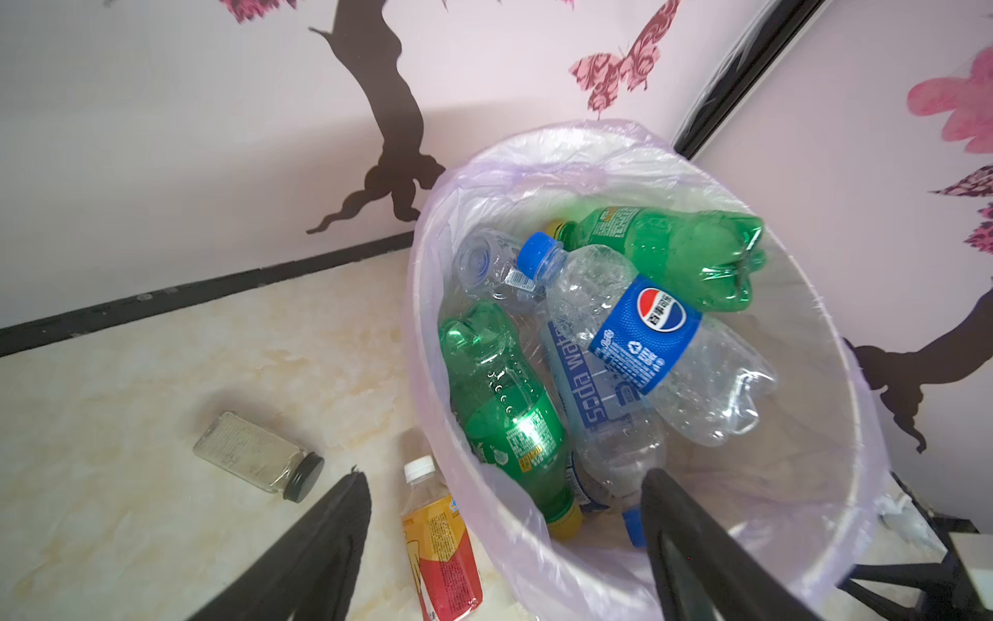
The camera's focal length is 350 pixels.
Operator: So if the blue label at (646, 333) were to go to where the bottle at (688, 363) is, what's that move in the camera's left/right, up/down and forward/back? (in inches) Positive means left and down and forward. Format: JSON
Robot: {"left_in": -0.9, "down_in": 0.6, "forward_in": -0.1}
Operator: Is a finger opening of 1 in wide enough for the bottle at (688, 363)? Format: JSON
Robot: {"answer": false}
